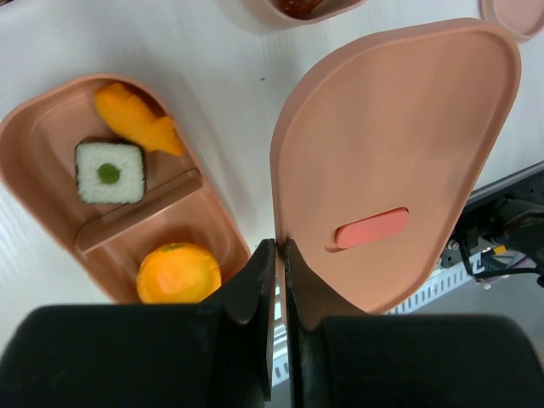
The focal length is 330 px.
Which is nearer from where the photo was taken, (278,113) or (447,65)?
(447,65)

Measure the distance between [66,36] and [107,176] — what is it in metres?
0.090

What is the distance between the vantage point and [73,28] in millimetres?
206

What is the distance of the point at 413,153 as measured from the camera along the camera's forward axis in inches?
5.30

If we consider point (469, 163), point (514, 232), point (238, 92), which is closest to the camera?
point (469, 163)

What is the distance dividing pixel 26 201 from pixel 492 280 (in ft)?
1.821

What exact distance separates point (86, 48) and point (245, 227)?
0.177 metres

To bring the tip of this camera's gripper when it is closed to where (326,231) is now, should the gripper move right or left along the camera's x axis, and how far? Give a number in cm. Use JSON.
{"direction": "right", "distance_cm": 2.2}

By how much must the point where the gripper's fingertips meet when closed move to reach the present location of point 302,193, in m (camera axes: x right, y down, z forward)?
(0.009, -0.023, -0.022)

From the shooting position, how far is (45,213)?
203mm

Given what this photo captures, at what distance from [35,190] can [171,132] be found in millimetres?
94

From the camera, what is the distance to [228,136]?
26.6 cm

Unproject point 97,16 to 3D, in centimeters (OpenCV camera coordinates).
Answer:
(-11.4, -11.9, 20.8)

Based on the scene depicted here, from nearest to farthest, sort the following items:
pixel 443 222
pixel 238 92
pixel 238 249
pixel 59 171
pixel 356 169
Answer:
pixel 356 169
pixel 443 222
pixel 59 171
pixel 238 92
pixel 238 249

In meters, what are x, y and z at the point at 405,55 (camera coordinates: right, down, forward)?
(0.040, -0.047, 0.103)

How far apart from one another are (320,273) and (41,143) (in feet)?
0.646

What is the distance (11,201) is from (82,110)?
7.9cm

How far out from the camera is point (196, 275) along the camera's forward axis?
0.257 m

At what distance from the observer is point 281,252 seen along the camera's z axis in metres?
0.134

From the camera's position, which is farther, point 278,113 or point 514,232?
point 514,232

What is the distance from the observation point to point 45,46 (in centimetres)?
20.3

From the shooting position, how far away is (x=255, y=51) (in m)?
0.252

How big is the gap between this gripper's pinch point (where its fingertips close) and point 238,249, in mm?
142

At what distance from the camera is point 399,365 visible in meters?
0.031

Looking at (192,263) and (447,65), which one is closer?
(447,65)

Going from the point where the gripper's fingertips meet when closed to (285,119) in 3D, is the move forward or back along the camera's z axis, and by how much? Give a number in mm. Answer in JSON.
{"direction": "back", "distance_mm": 45}

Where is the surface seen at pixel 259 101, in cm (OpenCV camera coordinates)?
(-1.3, -8.3, 26.7)
